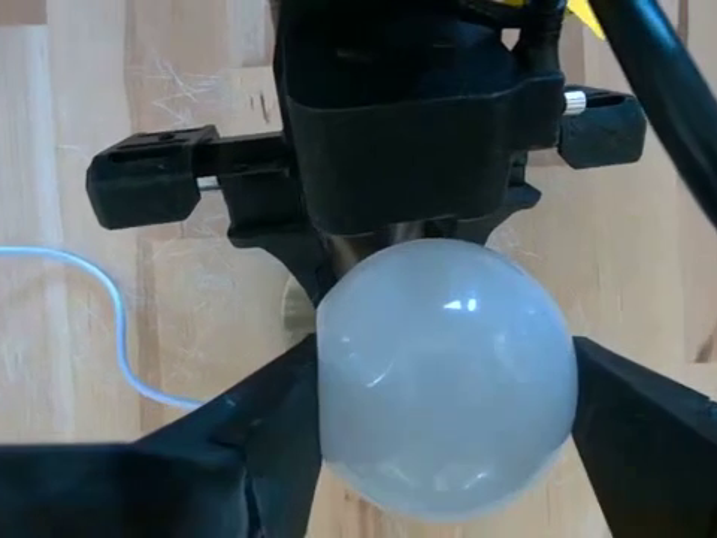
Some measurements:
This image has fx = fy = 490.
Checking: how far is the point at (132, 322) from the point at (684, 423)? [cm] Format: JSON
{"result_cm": 24.1}
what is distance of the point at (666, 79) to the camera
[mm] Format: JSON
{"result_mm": 65}
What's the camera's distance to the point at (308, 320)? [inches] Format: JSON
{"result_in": 9.5}
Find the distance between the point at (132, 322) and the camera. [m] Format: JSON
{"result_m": 0.245}
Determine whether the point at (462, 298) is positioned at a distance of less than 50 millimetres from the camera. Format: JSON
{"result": false}
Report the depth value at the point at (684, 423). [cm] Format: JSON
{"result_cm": 6.2}
